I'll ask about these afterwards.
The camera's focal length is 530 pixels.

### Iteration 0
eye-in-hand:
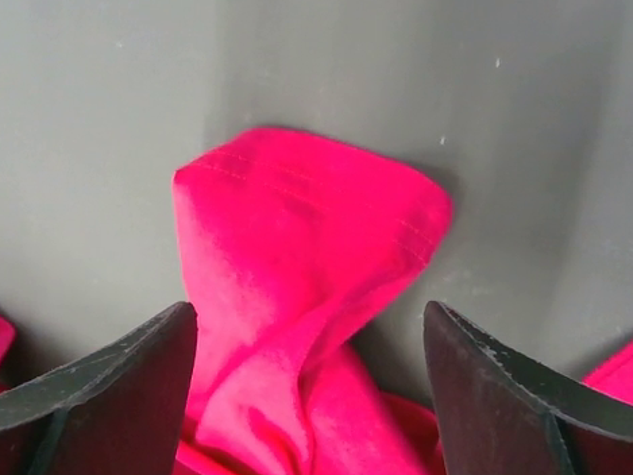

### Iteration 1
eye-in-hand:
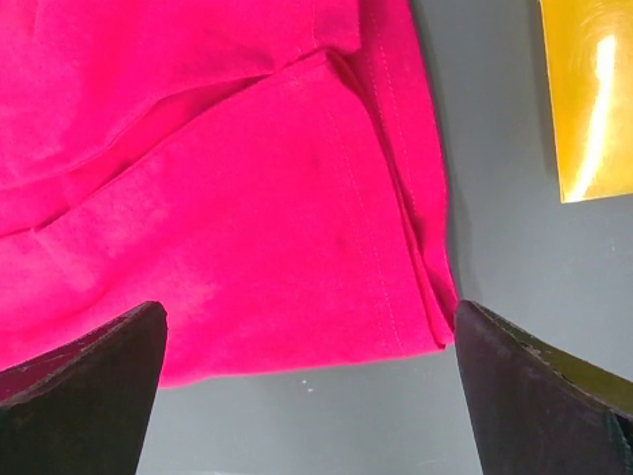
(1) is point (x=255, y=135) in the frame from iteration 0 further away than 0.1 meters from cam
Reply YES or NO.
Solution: YES
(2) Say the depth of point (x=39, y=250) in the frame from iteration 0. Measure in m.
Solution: 0.266 meters
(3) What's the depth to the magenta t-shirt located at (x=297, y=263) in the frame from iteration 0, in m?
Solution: 0.176 meters
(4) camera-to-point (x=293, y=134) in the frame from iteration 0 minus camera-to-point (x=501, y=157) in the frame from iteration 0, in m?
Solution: 0.025 meters
